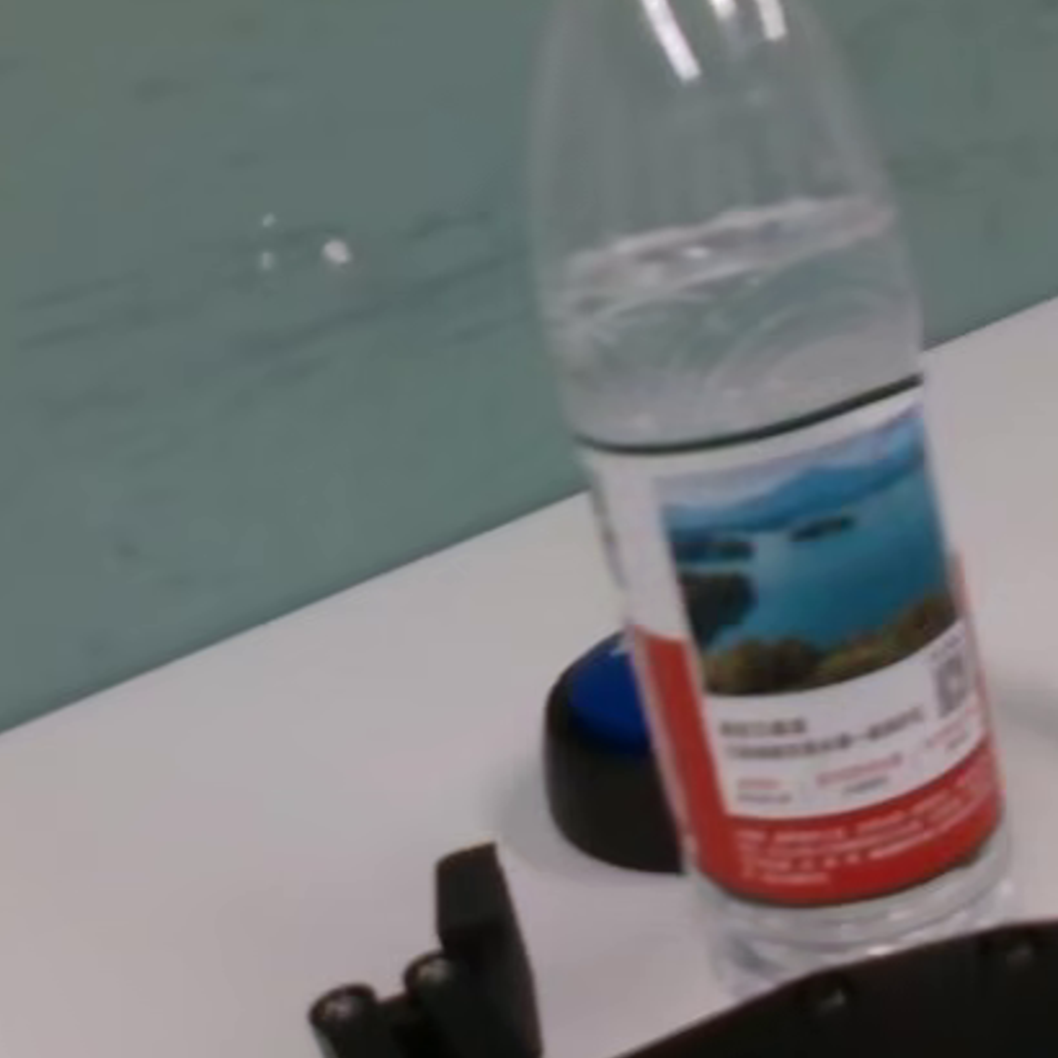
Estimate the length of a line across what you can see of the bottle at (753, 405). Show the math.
Physical size: about 5.7 cm
Edges: (581, 452), (918, 362)
Apparent size = sqrt((918 - 581)^2 + (452 - 362)^2) = 349 px
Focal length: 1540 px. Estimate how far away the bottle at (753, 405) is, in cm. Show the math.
Depth = focal length * physical size / apparent size = 1540 * 5.7 / 349 = 25.2 cm
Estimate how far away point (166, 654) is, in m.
0.57
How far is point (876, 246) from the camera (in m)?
0.25
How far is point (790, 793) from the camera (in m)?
0.27
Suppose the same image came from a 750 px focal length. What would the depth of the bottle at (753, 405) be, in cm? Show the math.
Depth = focal length * physical size / apparent size = 750 * 5.7 / 349 = 12.2 cm
